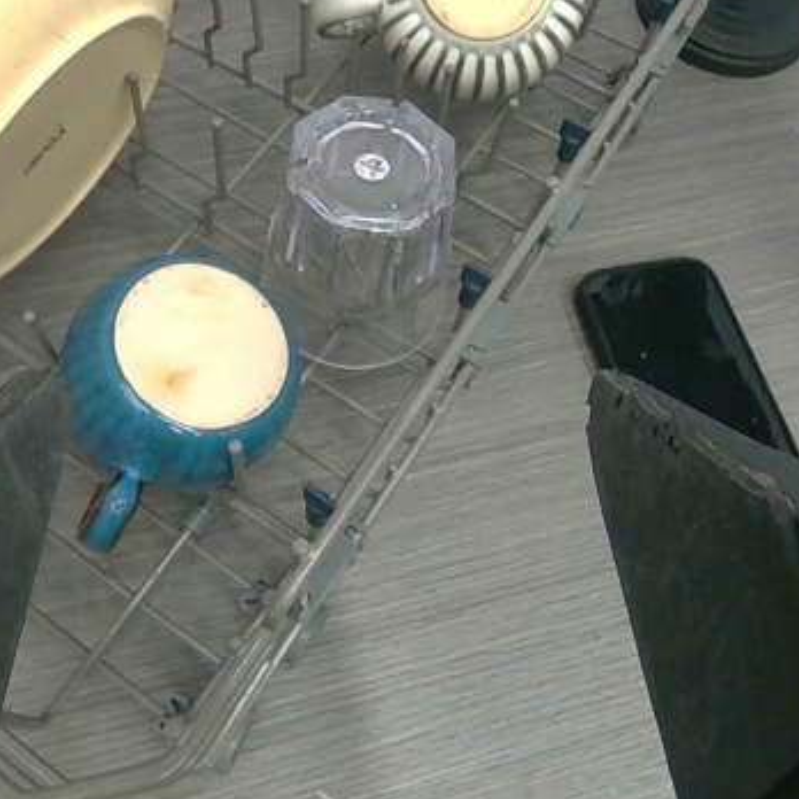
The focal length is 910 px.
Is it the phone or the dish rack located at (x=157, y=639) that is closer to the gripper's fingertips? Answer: dish rack
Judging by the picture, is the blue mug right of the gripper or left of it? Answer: left
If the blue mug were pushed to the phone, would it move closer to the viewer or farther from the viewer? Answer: farther
